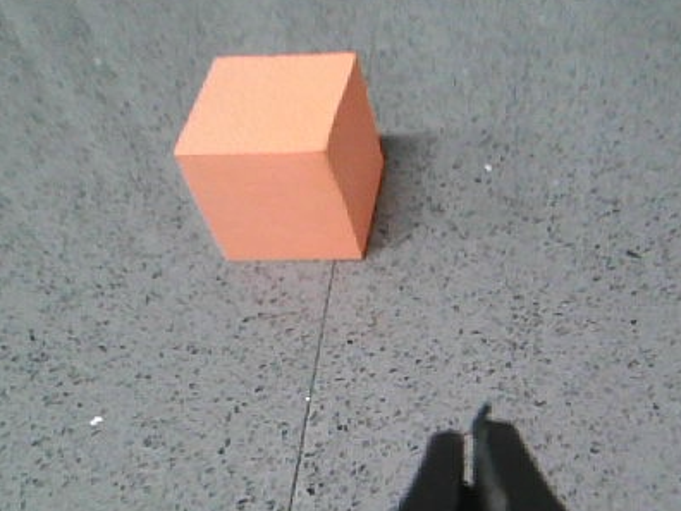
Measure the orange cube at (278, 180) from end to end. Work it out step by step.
True span ≈ 8.4 cm
Endpoints: (278, 55), (278, 258)
Span in the image = 258 - 55 = 203 px
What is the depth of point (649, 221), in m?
0.353
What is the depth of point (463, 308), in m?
0.333
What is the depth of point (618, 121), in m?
0.395
